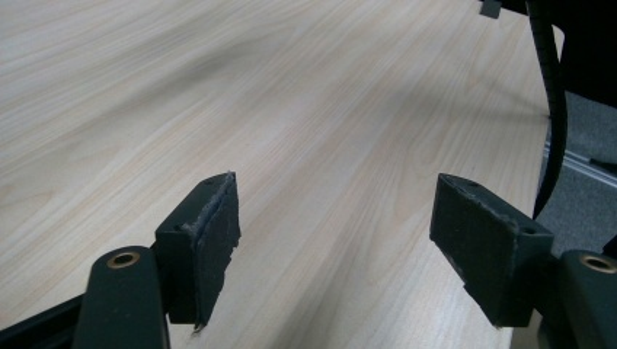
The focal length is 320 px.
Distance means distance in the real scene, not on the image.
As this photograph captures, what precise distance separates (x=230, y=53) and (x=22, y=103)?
0.150 m

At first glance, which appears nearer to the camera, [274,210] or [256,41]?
[274,210]

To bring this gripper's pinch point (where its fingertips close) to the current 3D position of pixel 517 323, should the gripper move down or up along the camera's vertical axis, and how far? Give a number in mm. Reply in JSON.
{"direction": "down", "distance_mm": 27}

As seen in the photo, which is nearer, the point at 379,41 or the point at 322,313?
the point at 322,313

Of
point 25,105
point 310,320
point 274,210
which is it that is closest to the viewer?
point 310,320

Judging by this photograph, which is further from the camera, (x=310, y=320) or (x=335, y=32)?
(x=335, y=32)

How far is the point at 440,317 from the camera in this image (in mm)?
150

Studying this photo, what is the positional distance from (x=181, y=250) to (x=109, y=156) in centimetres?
15.7

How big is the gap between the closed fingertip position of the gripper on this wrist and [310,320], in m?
0.068

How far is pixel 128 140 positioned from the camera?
0.201 m

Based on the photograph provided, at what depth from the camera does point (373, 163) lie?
0.207 m

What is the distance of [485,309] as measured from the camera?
7.7cm

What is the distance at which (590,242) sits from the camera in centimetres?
93.8

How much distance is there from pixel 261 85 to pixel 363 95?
0.080 m

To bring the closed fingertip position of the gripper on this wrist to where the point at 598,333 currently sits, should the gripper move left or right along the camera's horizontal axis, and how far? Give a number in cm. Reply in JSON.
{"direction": "right", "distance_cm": 3.5}

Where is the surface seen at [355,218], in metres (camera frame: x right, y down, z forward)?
(0.027, 0.025, 0.180)

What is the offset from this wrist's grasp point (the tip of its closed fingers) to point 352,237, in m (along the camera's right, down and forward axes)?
(0.015, 0.027, 0.059)

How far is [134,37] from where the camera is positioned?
27.1cm

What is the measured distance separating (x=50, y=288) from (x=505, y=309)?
0.179 m

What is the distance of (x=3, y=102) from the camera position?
0.210 m

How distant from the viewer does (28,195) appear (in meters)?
0.170

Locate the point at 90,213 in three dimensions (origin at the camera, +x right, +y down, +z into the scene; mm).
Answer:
(-116, 21, 168)

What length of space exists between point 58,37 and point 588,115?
1734 millimetres

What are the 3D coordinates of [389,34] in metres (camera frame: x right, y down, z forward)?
(0.080, -0.140, 0.313)

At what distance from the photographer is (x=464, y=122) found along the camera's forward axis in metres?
0.241

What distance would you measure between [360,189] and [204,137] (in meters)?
0.106

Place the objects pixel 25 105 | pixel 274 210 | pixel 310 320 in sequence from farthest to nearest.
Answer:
pixel 25 105 > pixel 274 210 > pixel 310 320
